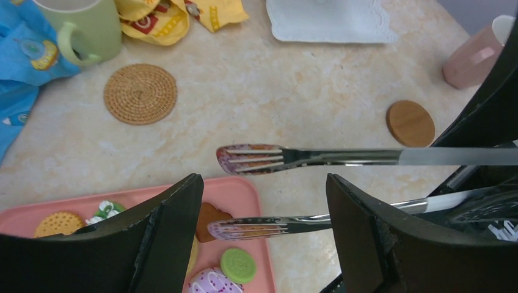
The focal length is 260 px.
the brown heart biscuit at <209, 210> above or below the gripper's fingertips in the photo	below
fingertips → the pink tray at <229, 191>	213 mm
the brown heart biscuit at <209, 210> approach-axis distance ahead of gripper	71 mm
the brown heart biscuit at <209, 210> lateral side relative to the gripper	left
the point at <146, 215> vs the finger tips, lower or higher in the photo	lower
